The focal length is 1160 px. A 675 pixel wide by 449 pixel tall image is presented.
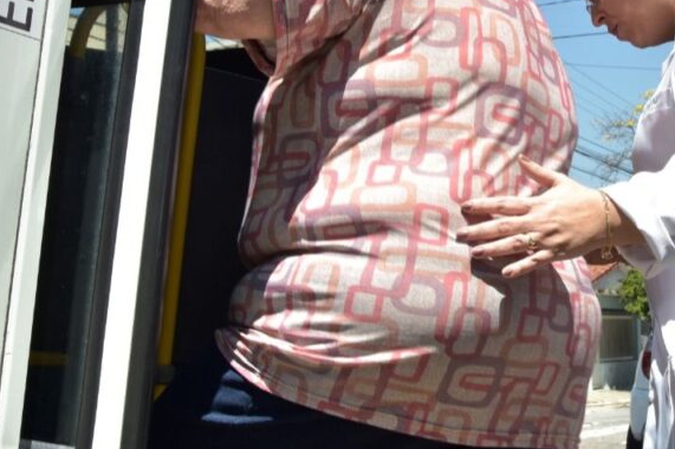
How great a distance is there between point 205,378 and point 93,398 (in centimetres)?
23

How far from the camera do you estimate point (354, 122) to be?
5.41 ft

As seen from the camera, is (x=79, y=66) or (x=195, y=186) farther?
(x=195, y=186)

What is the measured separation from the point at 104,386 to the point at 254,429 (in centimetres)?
25

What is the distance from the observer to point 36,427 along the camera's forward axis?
1514mm

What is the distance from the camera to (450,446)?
178cm

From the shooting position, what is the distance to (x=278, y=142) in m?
1.73

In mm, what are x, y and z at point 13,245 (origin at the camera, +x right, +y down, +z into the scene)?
(-392, 24, 1435)

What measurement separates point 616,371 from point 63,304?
25.4 metres

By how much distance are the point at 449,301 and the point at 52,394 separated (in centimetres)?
53

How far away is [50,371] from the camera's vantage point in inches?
59.7

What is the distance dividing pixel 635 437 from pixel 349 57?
662 cm

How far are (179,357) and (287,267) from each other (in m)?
0.58

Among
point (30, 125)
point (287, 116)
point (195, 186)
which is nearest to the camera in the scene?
point (30, 125)

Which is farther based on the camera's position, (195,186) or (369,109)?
(195,186)

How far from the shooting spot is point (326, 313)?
1.56 metres

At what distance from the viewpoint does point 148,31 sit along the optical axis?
1501 mm

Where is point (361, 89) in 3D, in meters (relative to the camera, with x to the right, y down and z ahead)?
(0.03, -0.19, 1.65)

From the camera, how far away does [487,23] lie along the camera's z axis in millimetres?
1721

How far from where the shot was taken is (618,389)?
2562 cm

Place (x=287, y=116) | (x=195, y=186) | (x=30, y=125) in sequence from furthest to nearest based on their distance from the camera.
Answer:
1. (x=195, y=186)
2. (x=287, y=116)
3. (x=30, y=125)

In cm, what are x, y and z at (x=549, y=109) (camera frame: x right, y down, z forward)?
(33, -18, 178)
